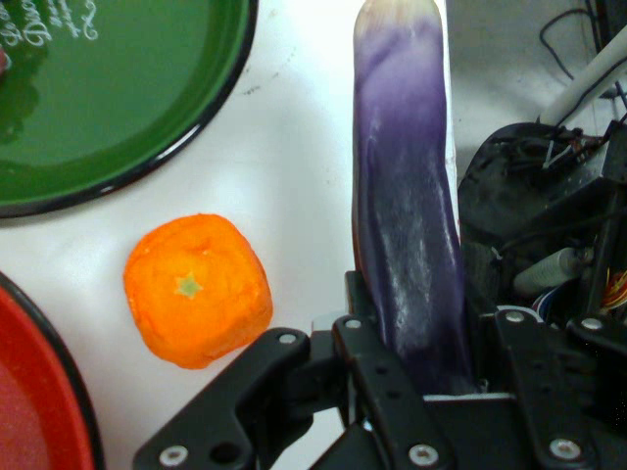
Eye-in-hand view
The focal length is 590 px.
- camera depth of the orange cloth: orange cloth not visible
- far object pixel [582, 196] vs the green plate located at [109, 108]: pixel [582, 196]
- pixel [427, 288] distance from lens: 166 millimeters
